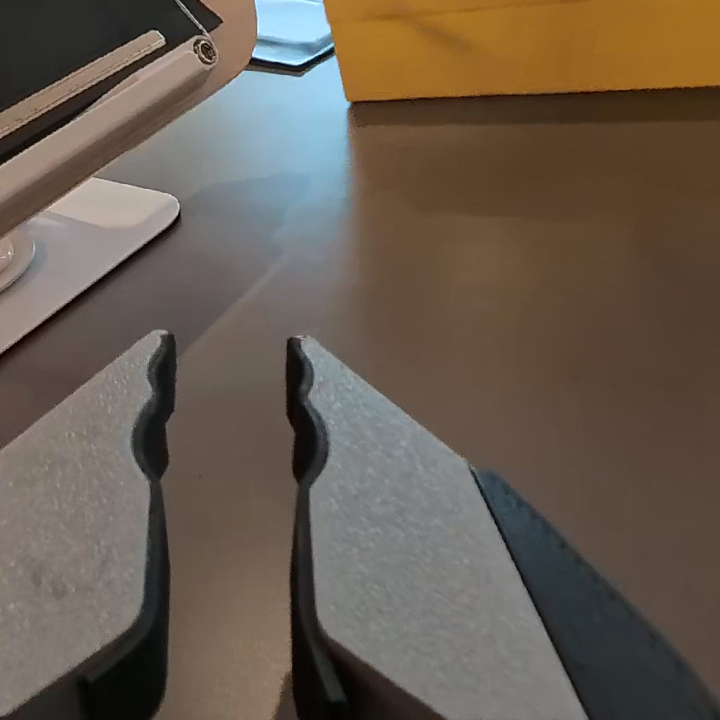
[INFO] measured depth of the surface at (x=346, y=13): 16.1 in
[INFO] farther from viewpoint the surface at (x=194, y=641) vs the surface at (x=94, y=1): The surface at (x=94, y=1)
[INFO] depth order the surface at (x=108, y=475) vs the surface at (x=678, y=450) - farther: The surface at (x=678, y=450)
